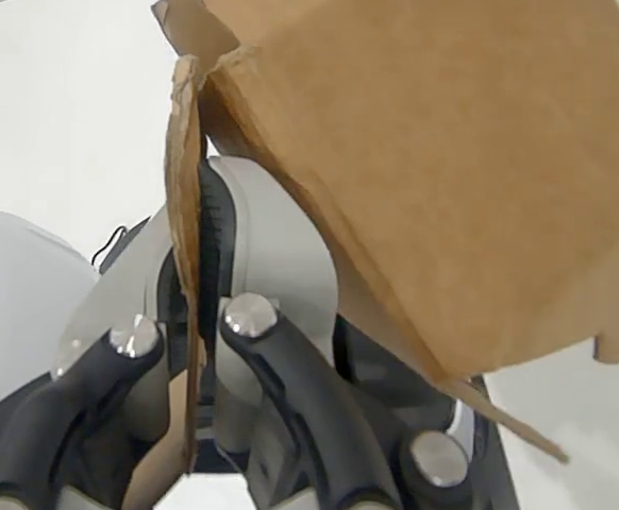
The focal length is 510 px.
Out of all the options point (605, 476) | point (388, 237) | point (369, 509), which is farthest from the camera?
point (605, 476)

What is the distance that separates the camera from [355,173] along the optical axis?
103 millimetres

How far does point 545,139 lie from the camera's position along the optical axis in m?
0.110

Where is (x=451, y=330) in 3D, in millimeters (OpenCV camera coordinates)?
(27, 14, 108)

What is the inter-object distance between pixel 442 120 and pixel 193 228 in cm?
5.3

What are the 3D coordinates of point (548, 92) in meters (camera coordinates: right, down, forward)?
(0.047, -0.032, 0.110)

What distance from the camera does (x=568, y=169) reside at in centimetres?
11.1

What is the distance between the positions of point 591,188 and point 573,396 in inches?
7.69

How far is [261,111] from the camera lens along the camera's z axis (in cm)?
10.0

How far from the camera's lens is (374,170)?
0.104m

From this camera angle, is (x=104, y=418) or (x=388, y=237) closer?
(x=104, y=418)

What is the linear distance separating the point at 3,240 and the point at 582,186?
0.385 m

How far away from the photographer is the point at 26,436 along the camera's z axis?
6.6cm

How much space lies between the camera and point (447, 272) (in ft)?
0.352

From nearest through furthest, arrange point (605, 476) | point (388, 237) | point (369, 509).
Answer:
point (369, 509)
point (388, 237)
point (605, 476)

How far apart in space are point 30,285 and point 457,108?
36.3 centimetres

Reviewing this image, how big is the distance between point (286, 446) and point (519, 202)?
6.5 centimetres

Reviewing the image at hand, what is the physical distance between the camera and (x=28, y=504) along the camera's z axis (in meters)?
0.060

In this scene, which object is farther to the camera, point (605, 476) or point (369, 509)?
point (605, 476)

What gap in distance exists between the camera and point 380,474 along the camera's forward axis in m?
0.071

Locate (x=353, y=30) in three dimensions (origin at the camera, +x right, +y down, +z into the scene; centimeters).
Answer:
(1.0, -4.5, 10.4)

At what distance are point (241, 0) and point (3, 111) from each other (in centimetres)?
264.5
